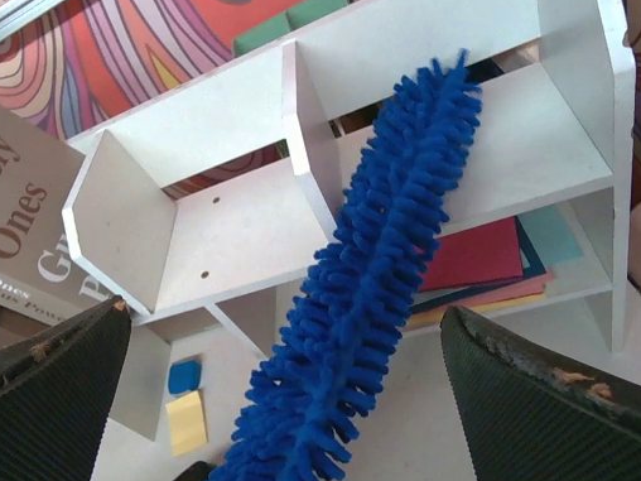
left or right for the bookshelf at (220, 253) left
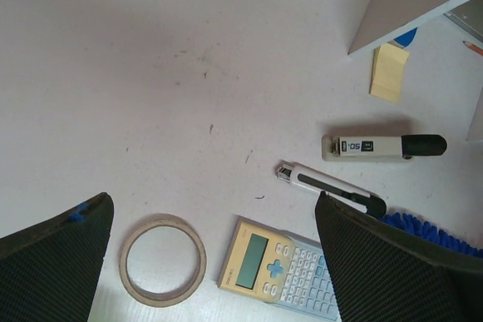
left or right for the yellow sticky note right
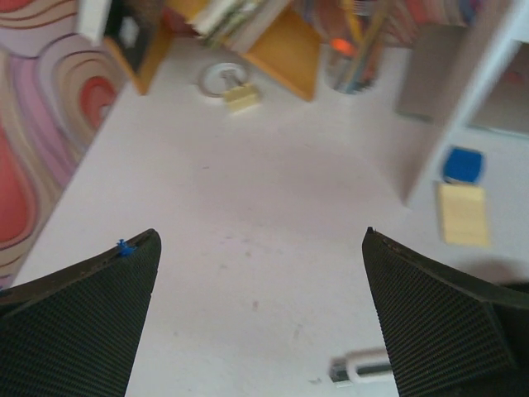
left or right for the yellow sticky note right
